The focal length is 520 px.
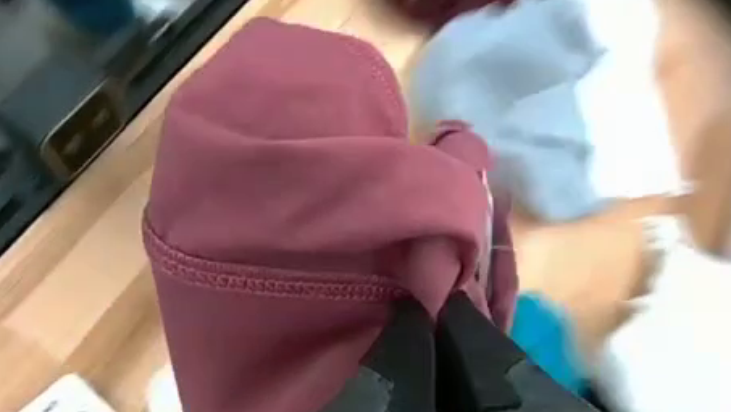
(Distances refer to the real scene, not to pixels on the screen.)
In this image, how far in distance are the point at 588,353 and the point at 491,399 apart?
12.02 inches

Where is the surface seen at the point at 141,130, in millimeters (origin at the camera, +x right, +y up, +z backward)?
(-121, 41, -283)

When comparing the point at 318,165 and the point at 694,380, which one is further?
the point at 694,380

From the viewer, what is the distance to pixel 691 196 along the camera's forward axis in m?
0.398

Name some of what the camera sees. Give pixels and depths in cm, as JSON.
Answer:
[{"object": "maroon garment", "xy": [294, 215], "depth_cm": 10.7}]

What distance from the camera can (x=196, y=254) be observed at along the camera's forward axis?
0.364 feet

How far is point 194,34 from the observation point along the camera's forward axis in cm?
30.8

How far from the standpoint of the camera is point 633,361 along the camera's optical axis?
287 mm

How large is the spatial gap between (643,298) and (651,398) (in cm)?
8.7

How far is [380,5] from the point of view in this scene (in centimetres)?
35.5

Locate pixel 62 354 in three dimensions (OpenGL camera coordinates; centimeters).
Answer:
(-14.4, -7.0, -24.2)

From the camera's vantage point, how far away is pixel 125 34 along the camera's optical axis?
256 mm

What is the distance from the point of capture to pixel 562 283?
340 millimetres

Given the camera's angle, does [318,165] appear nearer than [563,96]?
Yes

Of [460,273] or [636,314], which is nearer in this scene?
[460,273]

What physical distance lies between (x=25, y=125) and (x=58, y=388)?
119 mm

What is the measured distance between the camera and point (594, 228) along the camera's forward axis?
36.1cm

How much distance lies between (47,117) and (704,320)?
37.7 cm
